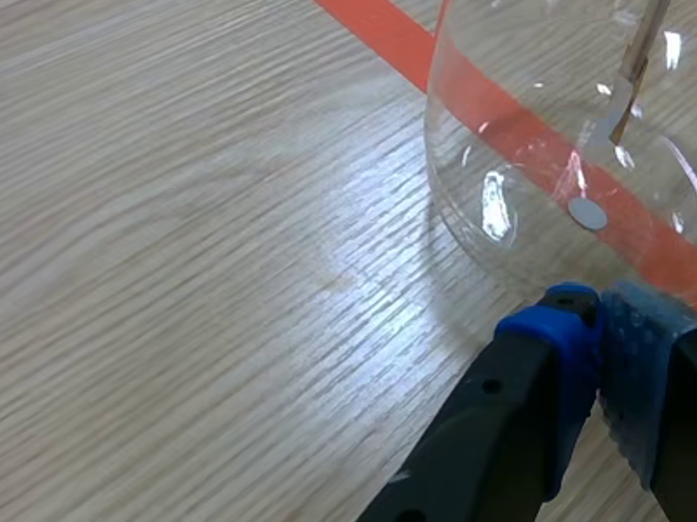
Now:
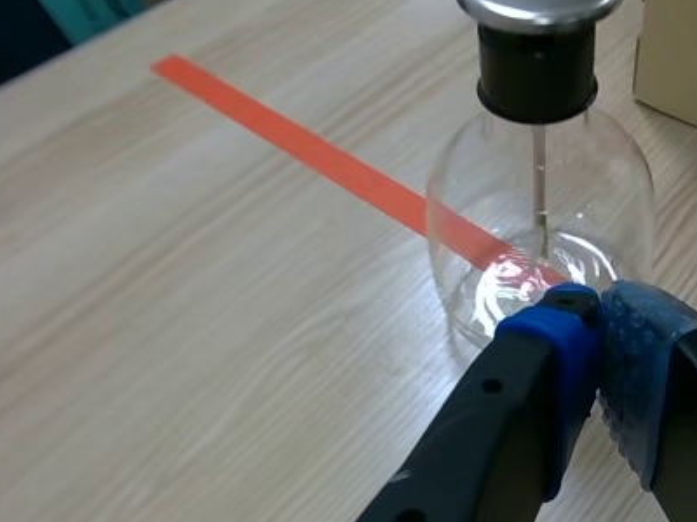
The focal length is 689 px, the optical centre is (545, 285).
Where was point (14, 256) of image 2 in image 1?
out of view
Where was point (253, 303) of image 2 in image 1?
[98, 121]
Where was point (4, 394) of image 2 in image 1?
out of view
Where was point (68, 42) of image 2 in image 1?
out of view
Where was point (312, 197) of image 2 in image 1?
out of view
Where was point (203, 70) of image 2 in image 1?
out of view
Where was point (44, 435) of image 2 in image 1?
out of view
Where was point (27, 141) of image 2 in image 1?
out of view
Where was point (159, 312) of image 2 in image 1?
out of view
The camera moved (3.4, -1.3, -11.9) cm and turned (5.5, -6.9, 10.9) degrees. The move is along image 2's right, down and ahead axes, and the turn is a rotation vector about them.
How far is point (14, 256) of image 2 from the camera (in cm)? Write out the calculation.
In image 1: out of view, so can't triangulate
Depth ≈ 34.4 cm
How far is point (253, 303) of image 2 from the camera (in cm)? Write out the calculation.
In image 1: (98, 121)
Lens distortion: small
Without the rotation = (98, 121) rotated by (-5.5, 6.9, -10.9) degrees = (197, 270)
Disparity in x = 197 - 253 = -56 px
Pixels from centre = 197 - 545 = -348 px
Depth = (focal length × move right - pixels from centre × move ahead) / disparity = (689 × 3.4 - (-348) × (-11.9)) / (-56) = (2342.6 - 4141.2) / (-56) = -1798.6 / (-56) = 32.1 cm
